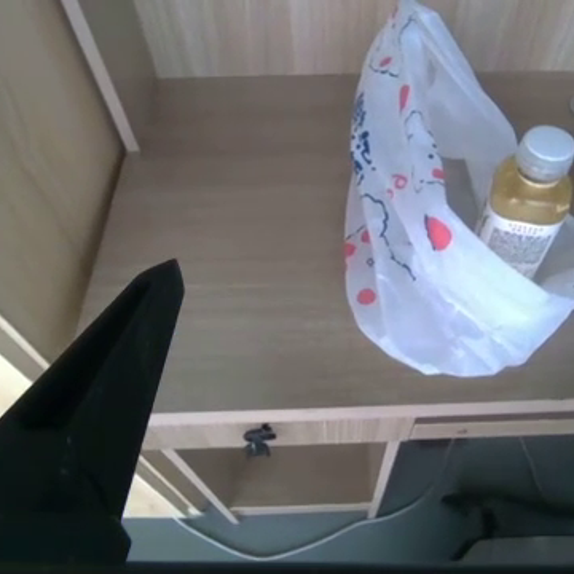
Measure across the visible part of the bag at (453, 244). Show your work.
Real size ≈ 26.8 cm
Opposite edges: (354, 111), (532, 351)
Size in the image = √((532 - 354)² + (351 - 111)²) = 299 px
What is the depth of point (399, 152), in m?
0.444
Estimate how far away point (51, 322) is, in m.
0.495
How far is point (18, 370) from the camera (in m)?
0.467
